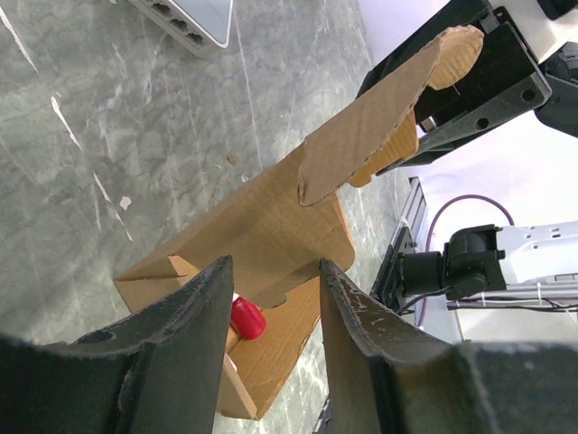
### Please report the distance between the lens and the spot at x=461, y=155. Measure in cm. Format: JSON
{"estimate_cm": 76.0}

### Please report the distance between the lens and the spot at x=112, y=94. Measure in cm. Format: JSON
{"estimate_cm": 22.1}

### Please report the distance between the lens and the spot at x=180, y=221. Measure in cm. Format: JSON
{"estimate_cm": 25.0}

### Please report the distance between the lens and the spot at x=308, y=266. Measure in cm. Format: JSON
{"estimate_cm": 15.5}

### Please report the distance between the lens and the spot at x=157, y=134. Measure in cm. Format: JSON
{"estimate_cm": 24.6}

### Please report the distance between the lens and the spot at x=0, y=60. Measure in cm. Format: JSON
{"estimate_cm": 17.5}

